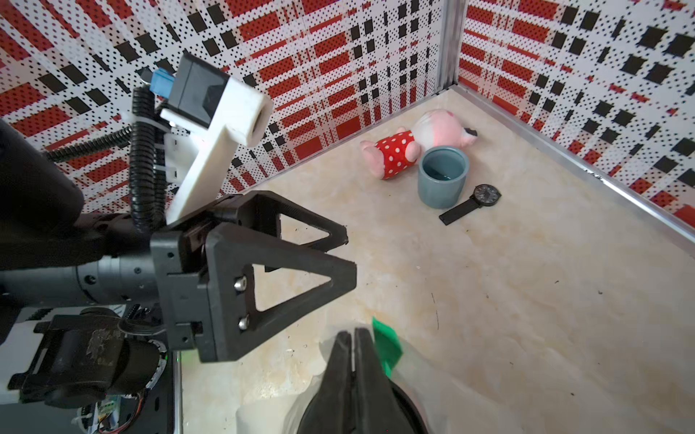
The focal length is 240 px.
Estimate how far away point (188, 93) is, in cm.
13.3
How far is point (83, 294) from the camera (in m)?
0.14
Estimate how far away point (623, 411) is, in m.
0.26
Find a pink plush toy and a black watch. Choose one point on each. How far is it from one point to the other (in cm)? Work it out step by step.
Pink plush toy: at (396, 151), depth: about 43.7 cm
Black watch: at (486, 195), depth: about 42.2 cm
Difference in the image plane: about 16.9 cm
Depth difference = 43.7 - 42.2 = 1.5 cm
Total distance = sqrt(difference in the image plane^2 + depth difference^2) = sqrt(16.9^2 + 1.5^2) = 17.0 cm
